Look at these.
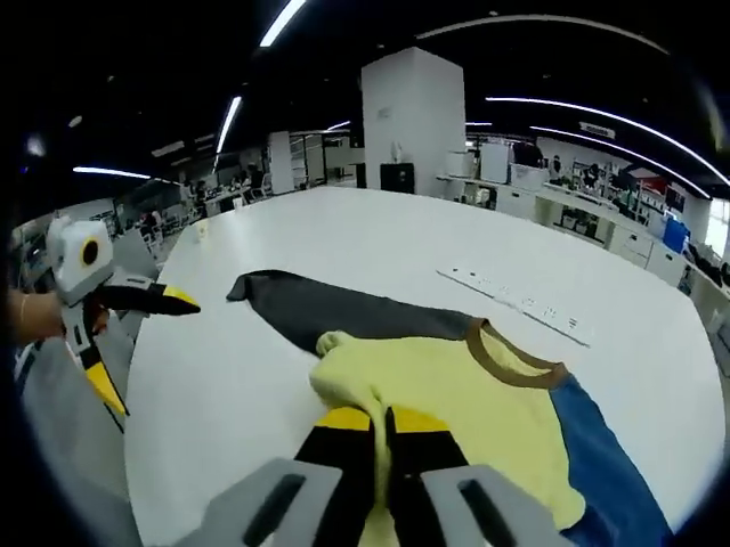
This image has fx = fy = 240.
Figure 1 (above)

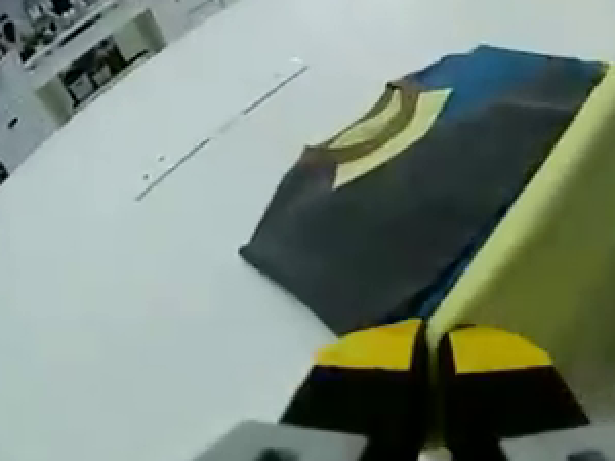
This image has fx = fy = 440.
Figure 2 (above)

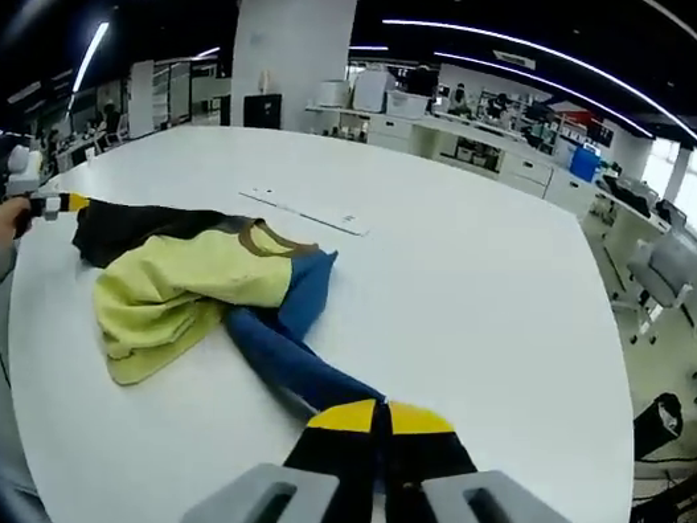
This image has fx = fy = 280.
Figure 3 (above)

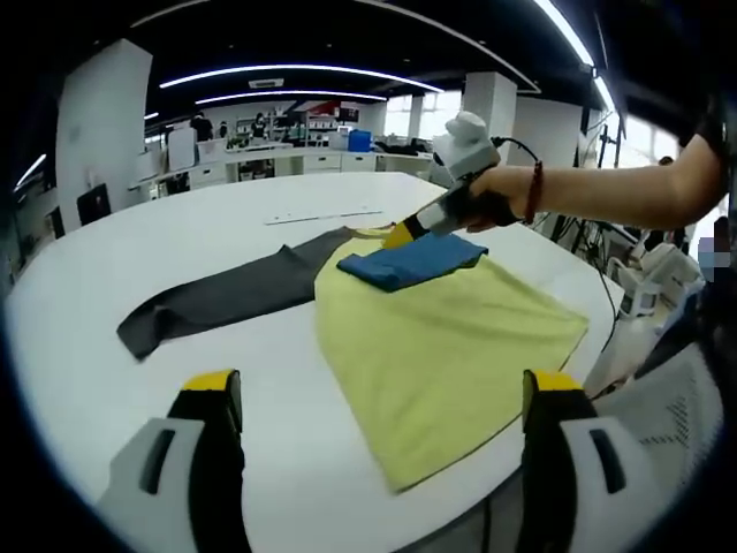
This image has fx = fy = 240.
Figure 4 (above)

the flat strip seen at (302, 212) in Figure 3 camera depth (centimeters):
47.7
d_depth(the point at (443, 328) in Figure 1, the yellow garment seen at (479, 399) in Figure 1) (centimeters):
9.3
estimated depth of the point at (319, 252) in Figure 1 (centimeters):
54.0
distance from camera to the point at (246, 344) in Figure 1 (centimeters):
29.0
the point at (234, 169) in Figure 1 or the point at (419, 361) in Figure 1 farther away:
point at (234, 169) in Figure 1
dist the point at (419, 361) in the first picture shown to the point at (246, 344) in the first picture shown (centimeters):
22.7
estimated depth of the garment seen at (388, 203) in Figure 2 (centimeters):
31.9
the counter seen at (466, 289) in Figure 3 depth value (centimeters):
34.1
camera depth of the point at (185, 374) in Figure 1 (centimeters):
23.5
